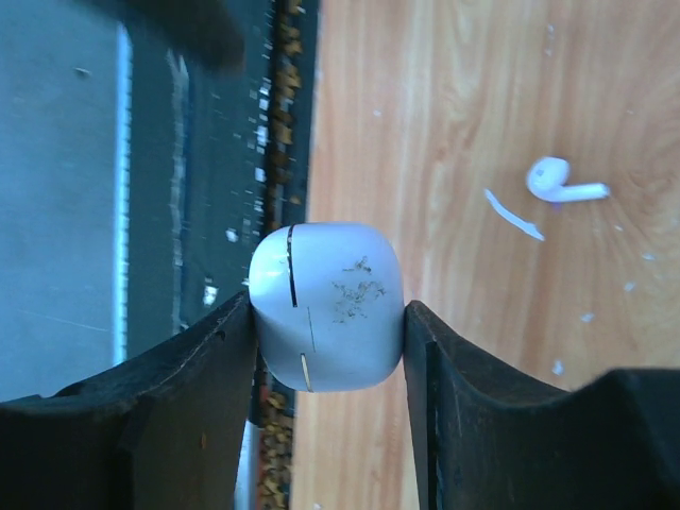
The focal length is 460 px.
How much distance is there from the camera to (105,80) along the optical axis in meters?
0.330

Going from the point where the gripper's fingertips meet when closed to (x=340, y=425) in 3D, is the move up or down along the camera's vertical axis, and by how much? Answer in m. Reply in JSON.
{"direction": "down", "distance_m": 0.080}

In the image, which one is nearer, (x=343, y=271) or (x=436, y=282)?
(x=343, y=271)

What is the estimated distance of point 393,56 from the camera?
23.0 centimetres

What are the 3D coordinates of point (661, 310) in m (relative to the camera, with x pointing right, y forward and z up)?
(0.132, 0.183, -0.023)

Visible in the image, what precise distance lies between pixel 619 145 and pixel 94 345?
0.374 m

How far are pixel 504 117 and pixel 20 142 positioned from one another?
0.390 meters

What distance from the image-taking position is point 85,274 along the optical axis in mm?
358

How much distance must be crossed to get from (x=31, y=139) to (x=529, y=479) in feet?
1.467

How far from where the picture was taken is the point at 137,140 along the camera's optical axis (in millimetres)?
318

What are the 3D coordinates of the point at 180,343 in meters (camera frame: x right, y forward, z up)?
(-0.036, 0.102, -0.020)

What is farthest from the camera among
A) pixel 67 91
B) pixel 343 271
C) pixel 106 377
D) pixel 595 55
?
pixel 67 91

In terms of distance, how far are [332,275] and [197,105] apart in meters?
0.216

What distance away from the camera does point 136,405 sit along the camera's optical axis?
0.067 metres

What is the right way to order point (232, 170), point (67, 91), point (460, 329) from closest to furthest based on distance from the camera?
point (460, 329) → point (232, 170) → point (67, 91)

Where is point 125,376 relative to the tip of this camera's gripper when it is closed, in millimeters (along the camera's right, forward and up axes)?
(-37, -63, -6)

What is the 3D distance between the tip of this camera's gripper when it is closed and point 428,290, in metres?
0.093

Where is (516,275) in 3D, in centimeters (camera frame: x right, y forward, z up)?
(8.2, 20.9, -1.0)

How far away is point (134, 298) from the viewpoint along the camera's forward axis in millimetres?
331

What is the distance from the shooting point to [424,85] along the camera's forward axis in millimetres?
223

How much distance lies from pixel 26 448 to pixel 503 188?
0.202 m

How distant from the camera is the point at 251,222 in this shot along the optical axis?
281 mm

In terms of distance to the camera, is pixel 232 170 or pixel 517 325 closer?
pixel 517 325

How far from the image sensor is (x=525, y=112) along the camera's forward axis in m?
0.202

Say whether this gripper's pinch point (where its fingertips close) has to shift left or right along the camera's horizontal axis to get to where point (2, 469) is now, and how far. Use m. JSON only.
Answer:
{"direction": "left", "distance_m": 0.028}

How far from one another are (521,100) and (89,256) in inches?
12.64

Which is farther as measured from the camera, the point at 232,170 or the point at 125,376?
the point at 232,170
